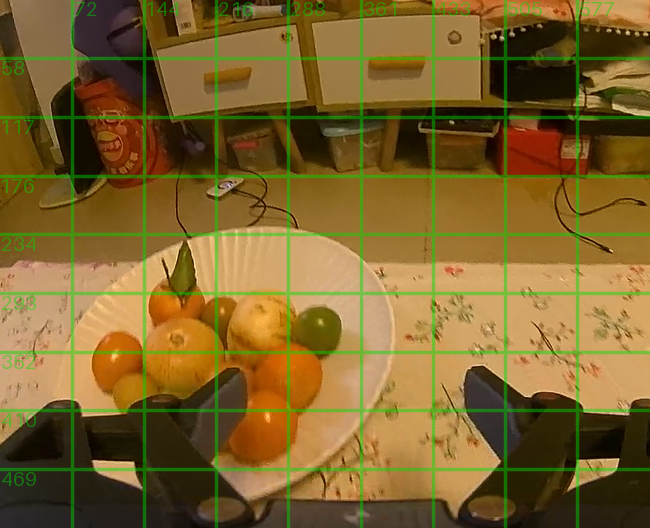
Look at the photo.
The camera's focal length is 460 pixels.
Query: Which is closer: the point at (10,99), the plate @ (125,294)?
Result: the plate @ (125,294)
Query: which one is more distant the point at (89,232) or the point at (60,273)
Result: the point at (89,232)
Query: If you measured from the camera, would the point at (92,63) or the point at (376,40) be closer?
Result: the point at (376,40)
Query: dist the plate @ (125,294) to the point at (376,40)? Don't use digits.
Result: eight hundred six millimetres
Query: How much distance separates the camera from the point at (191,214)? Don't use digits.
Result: one thousand one hundred six millimetres
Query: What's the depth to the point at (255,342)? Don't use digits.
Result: two hundred forty-nine millimetres
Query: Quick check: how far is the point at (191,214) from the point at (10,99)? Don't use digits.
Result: one thousand one hundred five millimetres
